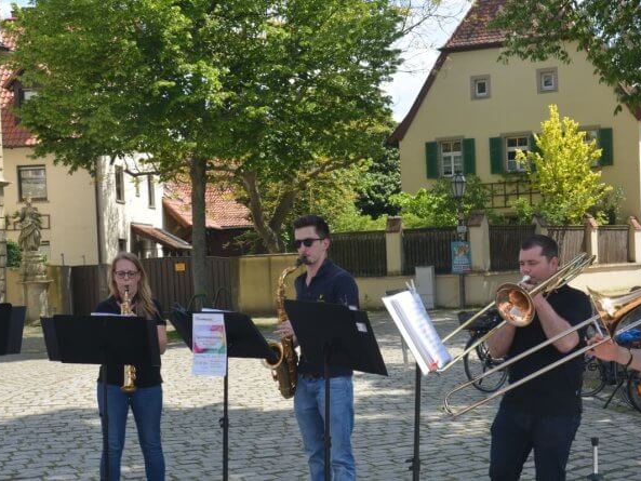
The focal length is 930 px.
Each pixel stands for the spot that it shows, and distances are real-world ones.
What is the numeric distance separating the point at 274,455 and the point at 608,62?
12.5 m

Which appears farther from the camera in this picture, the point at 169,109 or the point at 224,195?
the point at 224,195

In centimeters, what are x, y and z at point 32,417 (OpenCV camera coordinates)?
(-308, 190, 996)

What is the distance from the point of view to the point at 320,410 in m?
5.34

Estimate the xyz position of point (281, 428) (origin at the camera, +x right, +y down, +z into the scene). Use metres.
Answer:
(-0.38, 1.83, 9.01)

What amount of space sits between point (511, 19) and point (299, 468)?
14.1 metres

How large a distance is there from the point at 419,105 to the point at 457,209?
842 cm

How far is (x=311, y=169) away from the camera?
32132 millimetres

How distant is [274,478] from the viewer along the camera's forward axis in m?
7.03

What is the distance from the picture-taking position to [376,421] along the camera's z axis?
9.29 metres

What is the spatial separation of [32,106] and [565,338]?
17607mm

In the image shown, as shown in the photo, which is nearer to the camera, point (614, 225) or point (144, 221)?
point (614, 225)

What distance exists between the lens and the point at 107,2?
17.8 metres

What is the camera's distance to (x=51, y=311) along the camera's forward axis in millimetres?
24943

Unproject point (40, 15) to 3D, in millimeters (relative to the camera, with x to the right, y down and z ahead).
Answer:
(-5665, -4551, 18812)

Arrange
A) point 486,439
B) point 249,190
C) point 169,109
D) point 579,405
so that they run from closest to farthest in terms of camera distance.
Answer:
1. point 579,405
2. point 486,439
3. point 169,109
4. point 249,190

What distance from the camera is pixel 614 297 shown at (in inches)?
143

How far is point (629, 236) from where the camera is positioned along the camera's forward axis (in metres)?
31.4

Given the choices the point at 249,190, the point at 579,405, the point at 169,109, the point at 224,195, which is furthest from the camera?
the point at 224,195

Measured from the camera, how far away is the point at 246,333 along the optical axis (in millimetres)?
5428

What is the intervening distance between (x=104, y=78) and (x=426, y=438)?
13.0 meters

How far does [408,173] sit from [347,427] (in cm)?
2914

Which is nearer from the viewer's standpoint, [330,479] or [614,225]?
[330,479]
